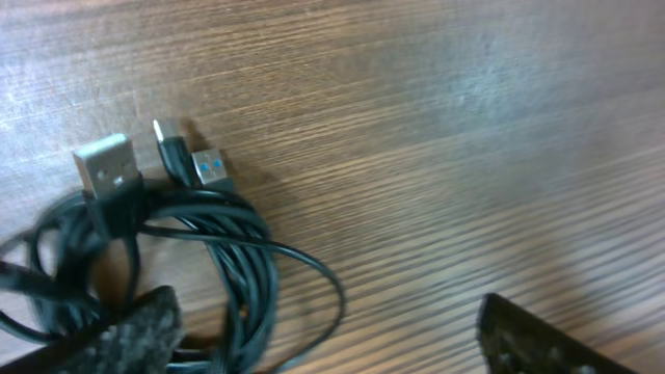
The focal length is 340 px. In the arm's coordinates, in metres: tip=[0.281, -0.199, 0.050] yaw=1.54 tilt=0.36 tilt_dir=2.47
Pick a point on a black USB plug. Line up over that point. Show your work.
Black USB plug: at (114, 191)
Where the gripper would land: (300, 238)
Gap right in the image: about -0.063 m
Gap up in the image: about 0.030 m
Image right, in the arm's axes = (cos(yaw), sin(yaw)) = (cos(1.54), sin(1.54)) = (0.031, 1.000)
Image up, in the arm's axes = (-sin(yaw), cos(yaw)) = (-1.000, 0.031)
Move = gap right * image right + gap up * image up = -0.063 * (0.031, 1.000) + 0.030 * (-1.000, 0.031) = (-0.032, -0.062) m
Goal = tip + move = (0.281, -0.199) + (-0.032, -0.062) = (0.249, -0.261) m
Length of the move = sqrt((-0.032)^2 + (-0.062)^2) = 0.070 m
Lined up already (within 0.02 m)? 0.070 >= 0.02, so no
